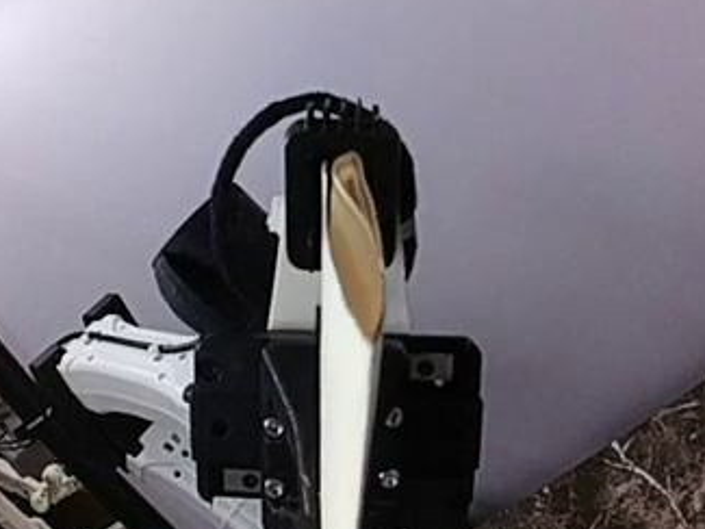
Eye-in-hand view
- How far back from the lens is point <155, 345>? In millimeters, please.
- roughly 482mm
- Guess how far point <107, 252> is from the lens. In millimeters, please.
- roughly 713mm
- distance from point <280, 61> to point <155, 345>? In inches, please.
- roughly 11.8in
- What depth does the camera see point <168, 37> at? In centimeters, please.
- roughly 64.9cm
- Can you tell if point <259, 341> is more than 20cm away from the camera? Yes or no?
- yes
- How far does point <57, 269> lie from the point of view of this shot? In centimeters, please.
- roughly 72.0cm
